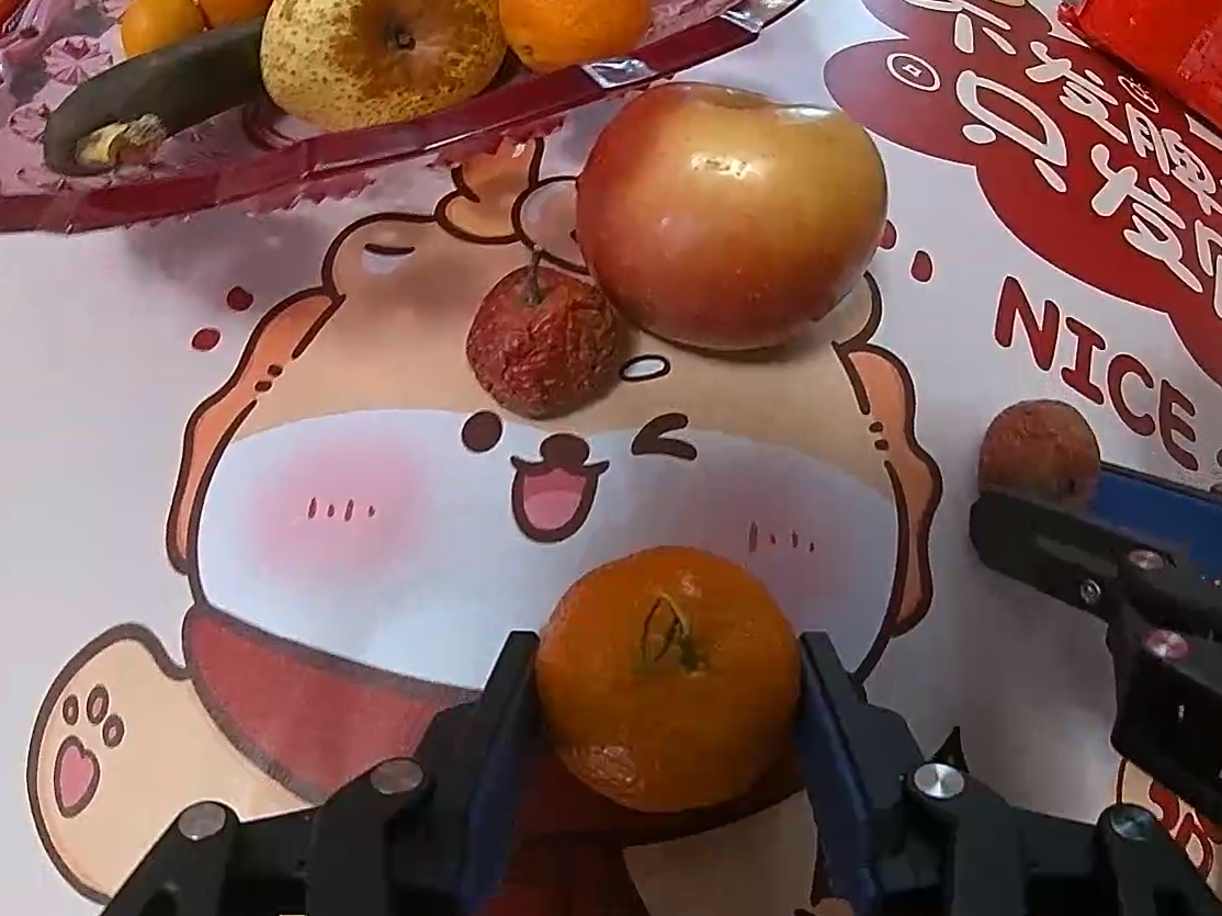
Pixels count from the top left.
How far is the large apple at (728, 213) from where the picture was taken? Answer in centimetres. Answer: 11.6 centimetres
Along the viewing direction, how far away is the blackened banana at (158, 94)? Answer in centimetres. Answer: 12.0 centimetres
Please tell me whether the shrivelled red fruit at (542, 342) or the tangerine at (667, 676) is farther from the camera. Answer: The shrivelled red fruit
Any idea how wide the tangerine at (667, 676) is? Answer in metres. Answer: 0.042 metres
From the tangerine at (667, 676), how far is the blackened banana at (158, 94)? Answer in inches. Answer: 7.5 inches
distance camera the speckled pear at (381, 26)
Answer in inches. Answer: 5.1 inches
